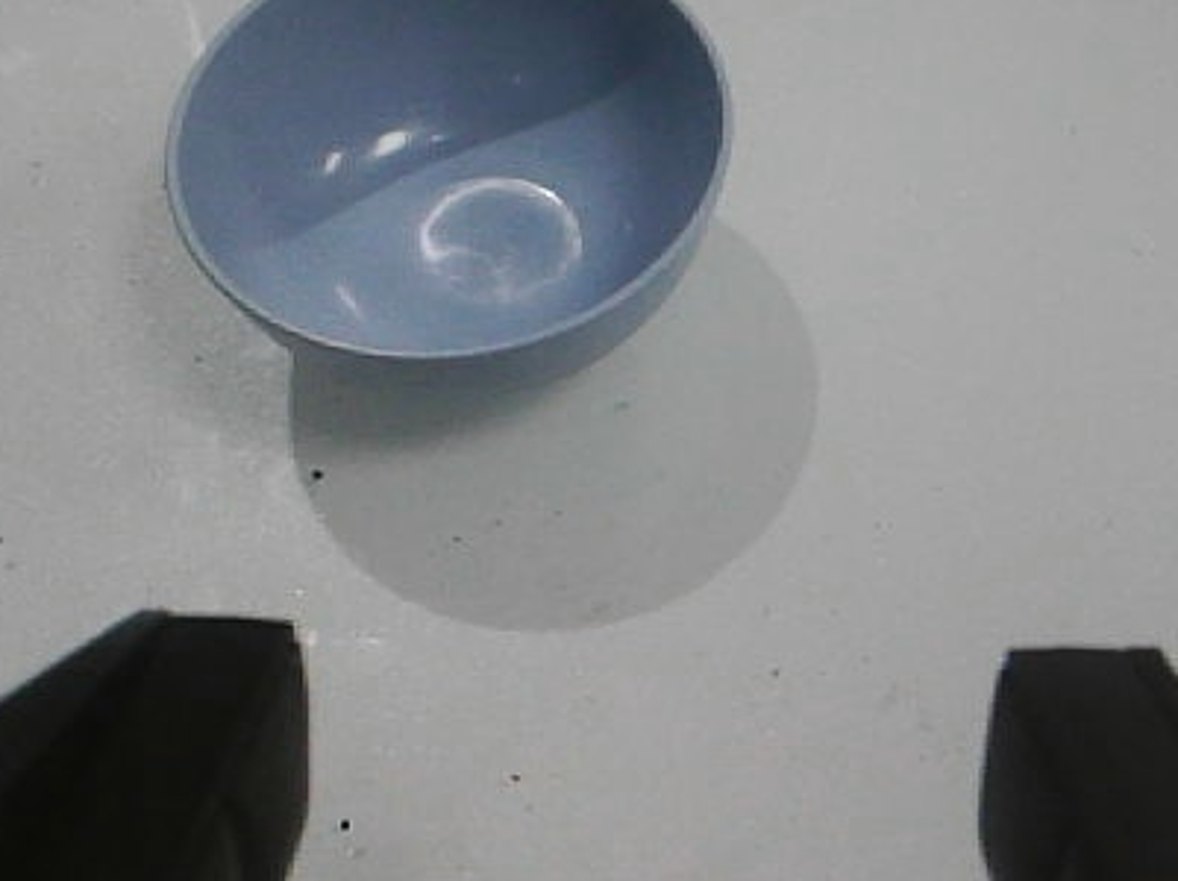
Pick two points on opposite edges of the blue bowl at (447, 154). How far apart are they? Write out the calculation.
Physical size ~ 13.4 cm
Edge pixels: (174, 122), (720, 177)
Apparent size = sqrt((720 - 174)**2 + (177 - 122)**2) = 549 px
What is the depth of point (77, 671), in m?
0.10
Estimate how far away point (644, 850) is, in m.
0.31
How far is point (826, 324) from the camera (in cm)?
38.0
